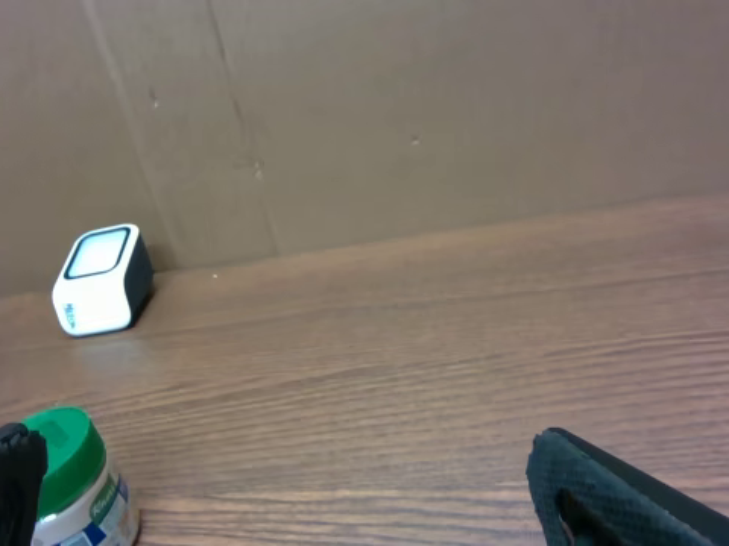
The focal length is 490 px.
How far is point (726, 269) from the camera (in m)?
0.412
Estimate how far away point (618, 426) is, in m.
0.300
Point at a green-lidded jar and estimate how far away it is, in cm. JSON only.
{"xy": [85, 513], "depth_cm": 26.4}
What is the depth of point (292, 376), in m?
0.419
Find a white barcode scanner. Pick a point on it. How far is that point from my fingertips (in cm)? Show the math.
Where the fingertips would meet: pixel (295, 451), depth ≈ 9.5 cm
White barcode scanner: pixel (104, 285), depth ≈ 55.0 cm
Ahead = object depth − fingertip depth = 55.0 − 9.5 = 45.5 cm
Right of the fingertips ≈ -21.5 cm
Down from the fingertips ≈ -1.8 cm
Total distance = √(ahead² + right² + down²) = √(45.5² + (-21.5)² + (-1.8)²) = 50.4 cm
